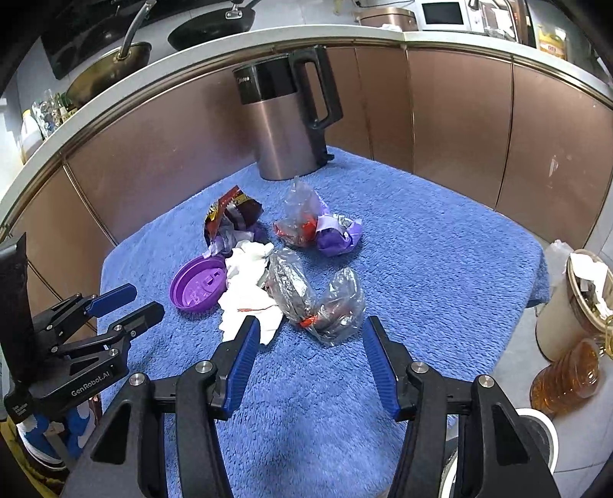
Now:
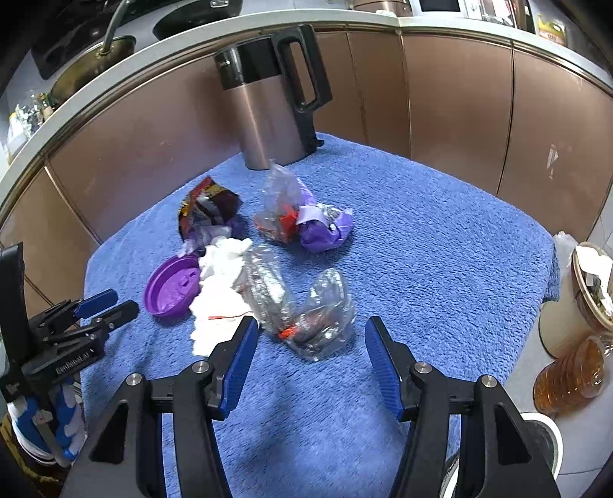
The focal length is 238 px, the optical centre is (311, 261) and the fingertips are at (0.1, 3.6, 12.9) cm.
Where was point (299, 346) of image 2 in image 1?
[318, 332]
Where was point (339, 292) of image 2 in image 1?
[353, 287]
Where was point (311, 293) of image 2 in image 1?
[330, 288]
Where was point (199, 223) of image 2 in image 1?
[224, 228]
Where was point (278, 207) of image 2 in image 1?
[300, 216]
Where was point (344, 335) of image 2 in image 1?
[357, 323]
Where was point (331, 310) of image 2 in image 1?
[347, 301]
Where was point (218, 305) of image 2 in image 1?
[246, 299]
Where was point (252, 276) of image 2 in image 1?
[279, 274]
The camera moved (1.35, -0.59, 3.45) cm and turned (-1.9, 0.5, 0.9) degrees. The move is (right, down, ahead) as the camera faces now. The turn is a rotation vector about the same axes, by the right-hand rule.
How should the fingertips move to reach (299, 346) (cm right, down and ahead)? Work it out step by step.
Match in image 1: (318, 332)
Lens distortion: small
With the camera's turn undone = (318, 332) rotated by (1.9, -0.5, -0.9) degrees = (317, 323)
Disparity in y = 323 - 346 = -23 px
Pixels from centre = 323 - 261 = 62 px
Depth = (focal length * move down - pixels from centre * move ahead) / disparity = (238 * (-0.59) - 62 * 3.45) / (-23) = (-140.42 - 213.9) / (-23) = -354.32 / (-23) = 15.4 cm
Right of the camera: about -0.8 cm
Down from the camera: about 5.8 cm
Offset = (right, down, depth) - fingertips = (-0.8, 5.8, 15.4) - (0.1, 3.6, 12.9) = (-0.9, 2.2, 2.5) cm
Between the fingers? no
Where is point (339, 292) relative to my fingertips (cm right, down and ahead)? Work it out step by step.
Match in image 1: (353, 287)
Lens distortion: small
With the camera's turn undone = (353, 287) rotated by (1.9, -0.5, -0.9) degrees = (351, 278)
Disparity in y = 278 - 292 = -14 px
Pixels from centre = 278 - 261 = 17 px
Depth = (focal length * move down - pixels from centre * move ahead) / disparity = (238 * (-0.59) - 17 * 3.45) / (-14) = (-140.42 - 58.65) / (-14) = -199.07 / (-14) = 14.2 cm
Right of the camera = (x - centre x) * depth / focal length = (339 - 311) * 14.2 / 238 = 1.7 cm
Down from the camera = (y - centre y) * depth / focal length = (292 - 261) * 14.2 / 238 = 1.8 cm
Offset = (right, down, depth) - fingertips = (1.7, 1.8, 14.2) - (0.1, 3.6, 12.9) = (1.6, -1.8, 1.3) cm
Between the fingers? no
